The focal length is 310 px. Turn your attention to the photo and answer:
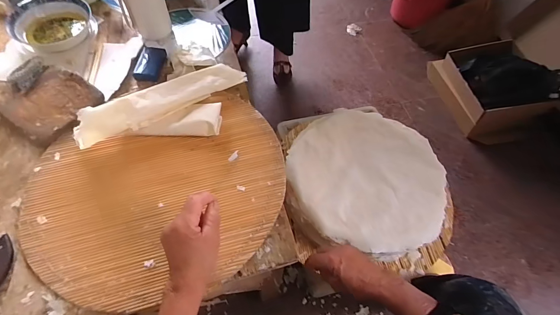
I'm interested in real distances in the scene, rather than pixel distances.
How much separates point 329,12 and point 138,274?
1.608 m

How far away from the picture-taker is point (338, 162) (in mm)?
689

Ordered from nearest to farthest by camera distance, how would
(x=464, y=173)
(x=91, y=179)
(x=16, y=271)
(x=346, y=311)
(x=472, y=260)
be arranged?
(x=16, y=271)
(x=91, y=179)
(x=346, y=311)
(x=472, y=260)
(x=464, y=173)

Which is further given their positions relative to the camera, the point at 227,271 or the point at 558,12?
the point at 558,12

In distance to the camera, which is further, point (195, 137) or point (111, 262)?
point (195, 137)

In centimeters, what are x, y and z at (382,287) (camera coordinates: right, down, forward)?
(15.2, 19.4, 45.6)

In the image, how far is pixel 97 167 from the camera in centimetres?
53.9

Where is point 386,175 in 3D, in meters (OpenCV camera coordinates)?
(0.239, 0.041, 0.687)

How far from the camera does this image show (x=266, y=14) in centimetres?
118.2

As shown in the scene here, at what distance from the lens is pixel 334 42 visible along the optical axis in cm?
149.3

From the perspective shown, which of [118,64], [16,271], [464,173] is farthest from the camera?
[464,173]

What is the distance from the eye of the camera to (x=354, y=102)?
4.309 ft

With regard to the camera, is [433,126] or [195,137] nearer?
[195,137]

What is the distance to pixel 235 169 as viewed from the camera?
1.780 ft

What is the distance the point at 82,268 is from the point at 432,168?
2.289 ft

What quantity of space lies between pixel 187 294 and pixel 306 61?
4.066 ft

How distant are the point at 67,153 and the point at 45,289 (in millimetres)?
233

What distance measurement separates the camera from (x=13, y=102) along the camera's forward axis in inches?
23.75

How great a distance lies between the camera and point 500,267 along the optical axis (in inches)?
37.99

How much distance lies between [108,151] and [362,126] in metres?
0.551

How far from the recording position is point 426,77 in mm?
1392

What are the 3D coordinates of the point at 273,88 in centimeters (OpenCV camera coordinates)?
(-2.9, -29.6, 131.2)

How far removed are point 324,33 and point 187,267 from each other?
1.414 m
